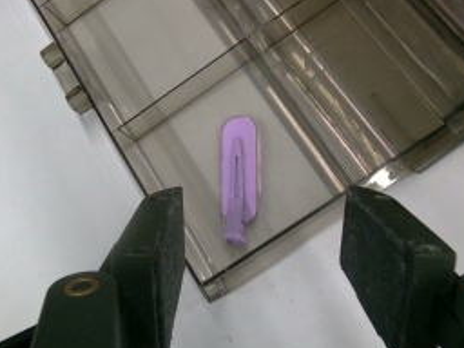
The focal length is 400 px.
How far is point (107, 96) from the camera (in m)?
0.18
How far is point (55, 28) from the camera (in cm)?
19.1
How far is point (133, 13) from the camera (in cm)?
18.7
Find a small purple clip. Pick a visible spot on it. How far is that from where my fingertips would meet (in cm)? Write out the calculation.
Where the fingertips would meet: at (264, 220), depth: about 11.2 cm
Small purple clip: at (240, 173), depth: about 16.4 cm
Forward = object depth - fingertip depth = 16.4 - 11.2 = 5.2 cm
Right of the fingertips: about -0.6 cm
Down from the fingertips: about -1.6 cm
Straight-line distance = sqrt(forward^2 + right^2 + down^2) = sqrt(5.2^2 + (-0.6)^2 + (-1.6)^2) = 5.5 cm
